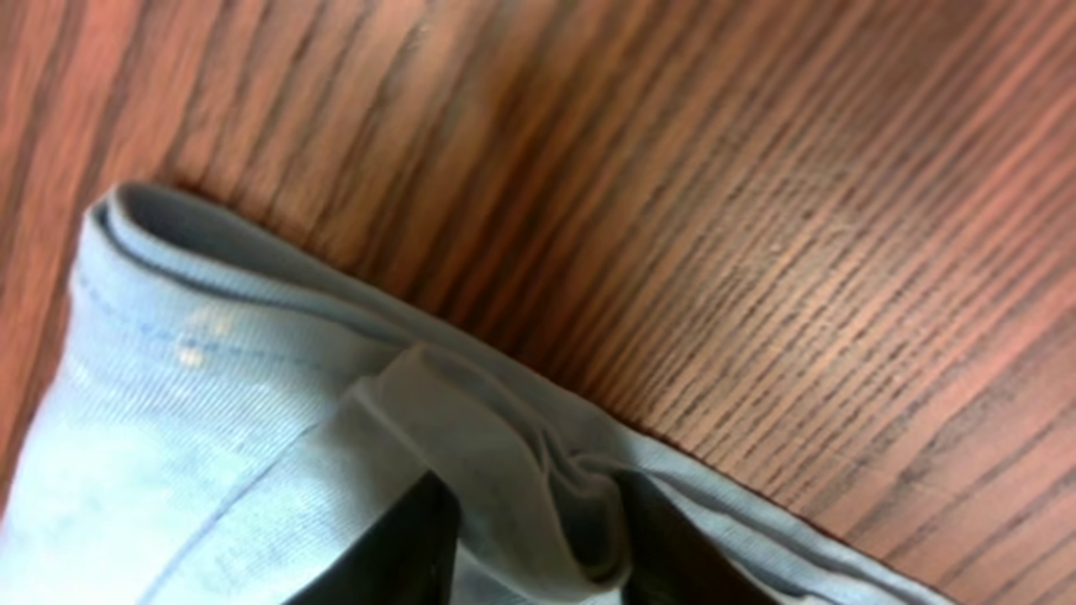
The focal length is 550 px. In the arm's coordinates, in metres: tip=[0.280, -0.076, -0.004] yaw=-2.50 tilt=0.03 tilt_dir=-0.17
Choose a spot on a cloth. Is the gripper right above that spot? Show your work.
Cloth: pixel (263, 395)
Where the gripper would land: (532, 500)
Gap right in the image ≈ -0.041 m
Gap up in the image ≈ 0.023 m
Image right, in the arm's axes = (cos(yaw), sin(yaw)) = (cos(-2.50), sin(-2.50)) = (-0.801, -0.598)
Image up, in the arm's axes = (-sin(yaw), cos(yaw)) = (0.598, -0.801)
Move = gap right · image right + gap up · image up = -0.041 · (-0.801, -0.598) + 0.023 · (0.598, -0.801) = (0.047, 0.006) m
Target = tip + move = (0.280, -0.076) + (0.047, 0.006) = (0.327, -0.070) m
Distance to move = √(0.047² + 0.006²) = 0.047 m
Lined up (within 0.02 m)? 0.047 ≥ 0.02, so no
